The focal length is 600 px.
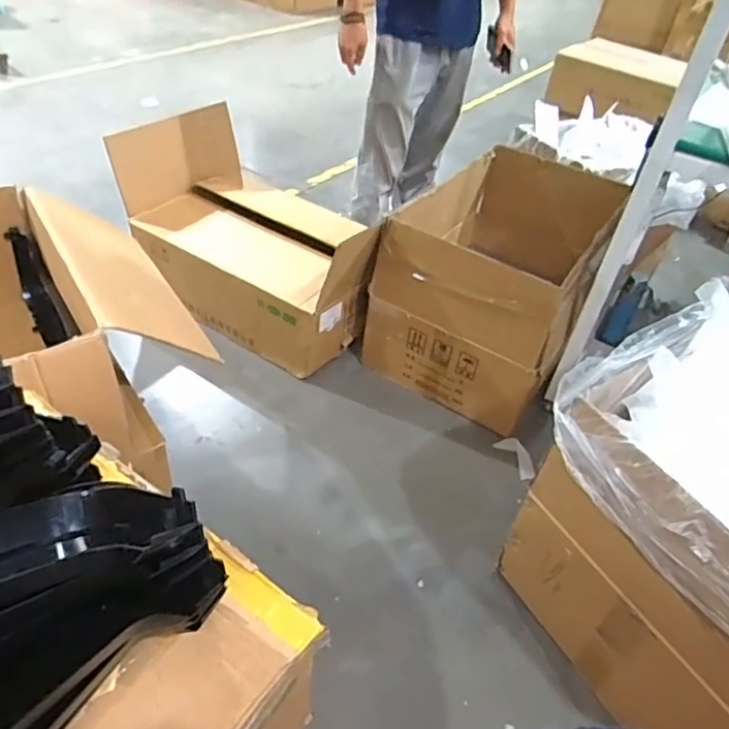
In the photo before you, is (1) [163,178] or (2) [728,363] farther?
(1) [163,178]

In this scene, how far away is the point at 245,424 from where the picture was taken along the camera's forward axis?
4.927 ft

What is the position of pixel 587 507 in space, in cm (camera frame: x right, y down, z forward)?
(35.5, 22.8, 95.2)

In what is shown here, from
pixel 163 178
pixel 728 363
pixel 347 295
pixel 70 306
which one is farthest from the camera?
pixel 163 178

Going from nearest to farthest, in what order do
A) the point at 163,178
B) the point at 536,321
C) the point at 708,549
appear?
the point at 708,549 → the point at 536,321 → the point at 163,178

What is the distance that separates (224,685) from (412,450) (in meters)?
0.918

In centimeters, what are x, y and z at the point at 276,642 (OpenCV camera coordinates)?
(-8.9, 28.2, 60.3)

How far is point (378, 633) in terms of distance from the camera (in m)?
1.121

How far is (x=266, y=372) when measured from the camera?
5.307 feet

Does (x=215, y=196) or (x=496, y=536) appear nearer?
(x=496, y=536)

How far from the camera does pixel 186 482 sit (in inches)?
56.43

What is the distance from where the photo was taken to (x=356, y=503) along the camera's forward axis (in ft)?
4.533

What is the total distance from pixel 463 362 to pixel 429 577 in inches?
20.86

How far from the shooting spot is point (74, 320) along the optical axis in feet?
3.729

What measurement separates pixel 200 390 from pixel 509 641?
95.5 centimetres

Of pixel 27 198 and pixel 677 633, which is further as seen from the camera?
pixel 27 198

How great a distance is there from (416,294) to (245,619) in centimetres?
100.2

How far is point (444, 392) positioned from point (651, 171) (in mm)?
703

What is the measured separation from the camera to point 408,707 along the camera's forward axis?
40.48 inches

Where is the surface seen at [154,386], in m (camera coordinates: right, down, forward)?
(-0.561, 0.059, 1.591)

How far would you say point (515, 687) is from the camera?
1107 mm

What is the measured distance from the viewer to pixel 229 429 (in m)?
1.490

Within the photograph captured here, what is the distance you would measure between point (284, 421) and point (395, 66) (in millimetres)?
1034
